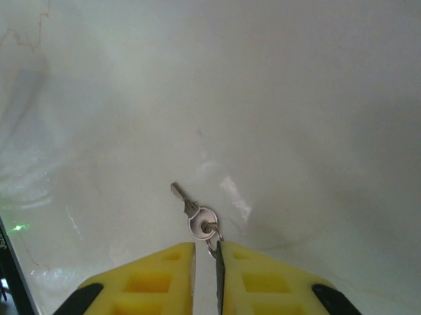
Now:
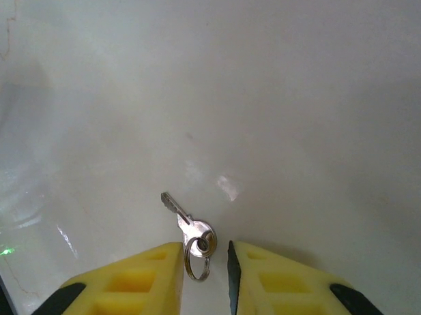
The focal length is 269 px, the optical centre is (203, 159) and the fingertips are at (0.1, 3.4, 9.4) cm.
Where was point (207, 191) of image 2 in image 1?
[213, 183]
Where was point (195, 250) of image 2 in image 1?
[199, 233]
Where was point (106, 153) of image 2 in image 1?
[121, 143]
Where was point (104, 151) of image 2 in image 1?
[119, 141]
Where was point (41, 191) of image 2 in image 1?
[57, 174]
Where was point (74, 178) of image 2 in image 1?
[89, 165]
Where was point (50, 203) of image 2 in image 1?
[63, 186]
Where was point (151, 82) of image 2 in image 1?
[166, 82]
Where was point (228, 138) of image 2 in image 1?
[233, 139]
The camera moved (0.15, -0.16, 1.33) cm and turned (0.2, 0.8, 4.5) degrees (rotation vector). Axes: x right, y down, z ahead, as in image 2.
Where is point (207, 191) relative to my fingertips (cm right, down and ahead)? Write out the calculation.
Match in image 1: (213, 183)
Lens distortion: small
Corrected for the turn = (213, 183) rotated by (-0.2, -0.8, -4.5) degrees = (211, 183)
Parallax in y = 183 − 191 = -8 px, too small to triangulate
Depth by eye ≈ 9.9 cm
Right of the camera = (x − centre x) × depth / focal length = (207 − 203) × 9.9 / 269 = 0.1 cm
Down from the camera = (y − centre y) × depth / focal length = (191 − 159) × 9.9 / 269 = 1.2 cm
From the fingertips = (right, down, depth) − fingertips = (0.1, 1.2, 9.9) − (0.1, 3.4, 9.4) = (0.0, -2.2, 0.5) cm
Would closing now pinch that exact spot? maybe
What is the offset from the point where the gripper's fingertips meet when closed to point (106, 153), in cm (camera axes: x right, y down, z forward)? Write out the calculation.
Match in image 1: (121, 143)
Lens distortion: small, but the shift is too small to rely on once the turn is undone
Depth by eye ≈ 12.8 cm
Right of the camera = (x − centre x) × depth / focal length = (106 − 203) × 12.8 / 269 = -4.6 cm
Down from the camera = (y − centre y) × depth / focal length = (153 − 159) × 12.8 / 269 = -0.3 cm
From the fingertips = (right, down, depth) − fingertips = (-4.6, -0.3, 12.8) − (0.1, 3.4, 9.4) = (-4.7, -3.7, 3.4) cm
Would closing now pinch that exact spot? no
